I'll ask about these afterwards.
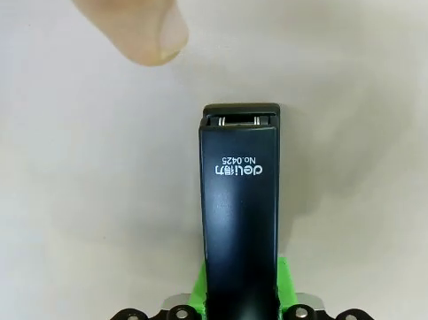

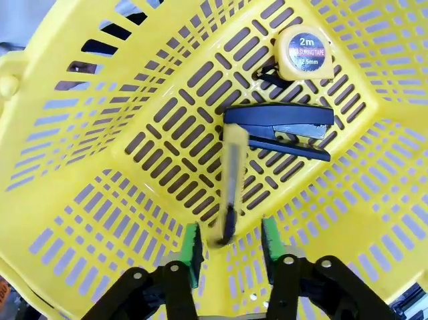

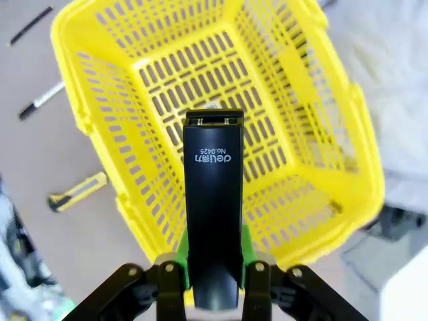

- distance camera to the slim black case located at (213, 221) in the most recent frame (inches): 4.2
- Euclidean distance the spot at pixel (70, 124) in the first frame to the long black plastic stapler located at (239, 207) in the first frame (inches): 4.1
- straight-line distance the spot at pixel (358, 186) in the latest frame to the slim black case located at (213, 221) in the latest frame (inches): 8.7
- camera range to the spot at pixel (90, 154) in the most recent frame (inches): 15.3
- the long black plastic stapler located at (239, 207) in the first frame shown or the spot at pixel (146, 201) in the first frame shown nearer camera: long black plastic stapler located at (239, 207) in the first frame shown
